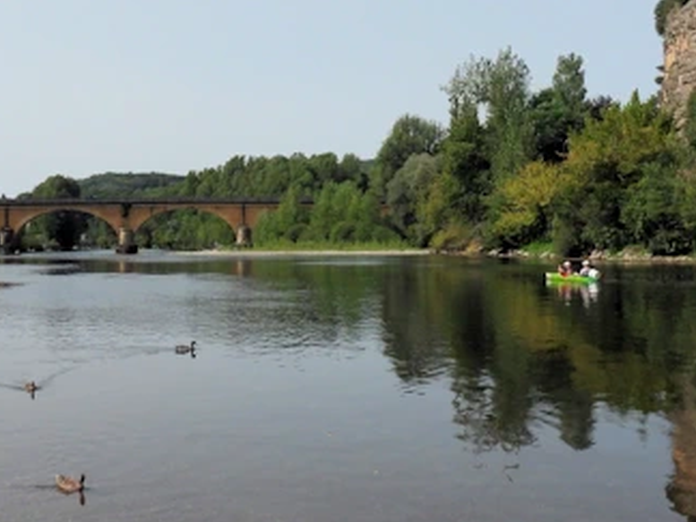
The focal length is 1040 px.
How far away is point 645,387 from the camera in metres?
21.6

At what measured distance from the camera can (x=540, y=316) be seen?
37.6 meters

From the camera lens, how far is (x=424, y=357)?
27064mm

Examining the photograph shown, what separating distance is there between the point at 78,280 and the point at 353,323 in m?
40.0

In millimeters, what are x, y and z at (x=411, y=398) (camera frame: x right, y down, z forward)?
(1228, 2677, 20914)

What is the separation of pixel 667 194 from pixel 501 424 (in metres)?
62.9

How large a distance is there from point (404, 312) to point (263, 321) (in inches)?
228

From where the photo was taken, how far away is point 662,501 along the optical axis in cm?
1324

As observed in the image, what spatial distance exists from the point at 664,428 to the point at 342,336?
16.2m

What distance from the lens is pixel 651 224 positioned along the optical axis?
78670 millimetres

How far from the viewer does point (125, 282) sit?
228ft

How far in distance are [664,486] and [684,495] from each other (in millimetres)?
398

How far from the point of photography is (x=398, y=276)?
70.4 metres

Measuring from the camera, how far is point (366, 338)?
3201cm

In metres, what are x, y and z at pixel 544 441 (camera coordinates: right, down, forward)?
(3.04, 2.78, 16.70)

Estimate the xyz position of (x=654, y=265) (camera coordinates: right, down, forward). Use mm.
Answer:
(21013, 177, 73240)

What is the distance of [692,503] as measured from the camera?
13.1 m
